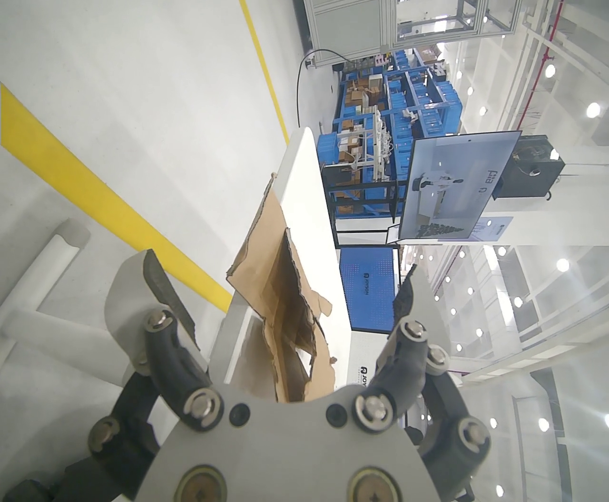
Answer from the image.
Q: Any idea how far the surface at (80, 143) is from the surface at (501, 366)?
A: Roughly 696.4 cm.
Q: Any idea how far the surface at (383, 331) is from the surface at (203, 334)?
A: Roughly 294.4 cm.
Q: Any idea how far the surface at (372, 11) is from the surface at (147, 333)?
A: Roughly 317.5 cm.
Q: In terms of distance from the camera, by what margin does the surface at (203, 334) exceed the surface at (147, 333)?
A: Roughly 93.2 cm.
